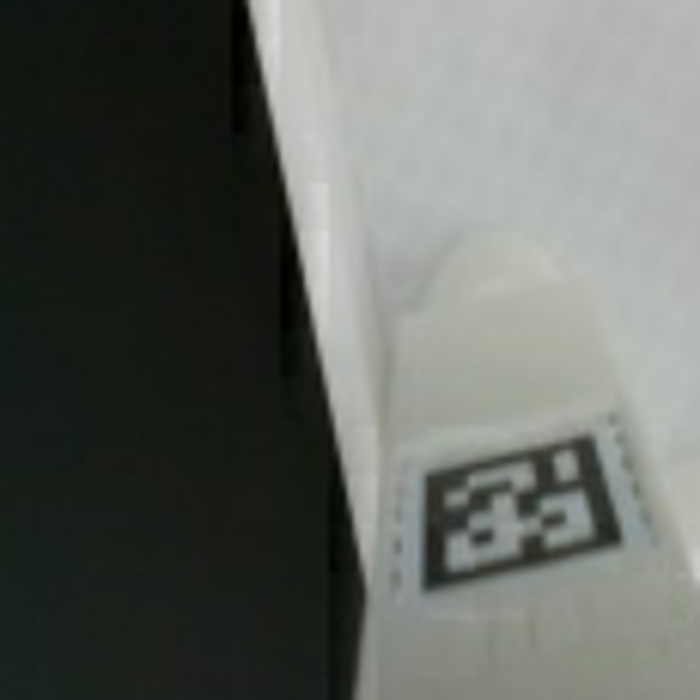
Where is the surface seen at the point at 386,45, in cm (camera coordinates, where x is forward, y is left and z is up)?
(17.3, -0.7, 3.1)

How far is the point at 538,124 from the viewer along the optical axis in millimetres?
172

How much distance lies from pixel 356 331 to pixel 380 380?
0.011 m

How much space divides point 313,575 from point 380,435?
0.040m

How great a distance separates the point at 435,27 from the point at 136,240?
5.9cm

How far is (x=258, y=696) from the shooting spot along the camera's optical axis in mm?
195

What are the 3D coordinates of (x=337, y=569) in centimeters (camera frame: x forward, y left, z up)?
(18.9, 0.2, -2.4)

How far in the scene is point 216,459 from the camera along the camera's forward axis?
0.620 feet

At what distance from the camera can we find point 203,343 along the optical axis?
0.609ft

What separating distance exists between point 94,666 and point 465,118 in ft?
0.312

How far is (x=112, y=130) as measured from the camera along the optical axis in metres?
0.181

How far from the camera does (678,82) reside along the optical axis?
16.8cm

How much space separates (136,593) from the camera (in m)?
0.195

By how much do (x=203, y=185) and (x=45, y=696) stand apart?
6.7 centimetres

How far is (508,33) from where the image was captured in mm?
170

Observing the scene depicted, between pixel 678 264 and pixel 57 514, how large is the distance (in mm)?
121

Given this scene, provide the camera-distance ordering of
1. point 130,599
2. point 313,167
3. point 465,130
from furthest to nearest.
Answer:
point 130,599 → point 465,130 → point 313,167

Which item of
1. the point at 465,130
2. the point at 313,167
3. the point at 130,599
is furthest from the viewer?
the point at 130,599

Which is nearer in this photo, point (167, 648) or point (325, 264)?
point (325, 264)

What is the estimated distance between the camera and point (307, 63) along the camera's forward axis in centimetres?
15.8

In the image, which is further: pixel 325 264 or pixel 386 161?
pixel 386 161

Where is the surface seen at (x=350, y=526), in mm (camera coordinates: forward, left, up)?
(188, 0, -19)

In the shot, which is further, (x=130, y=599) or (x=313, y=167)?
(x=130, y=599)
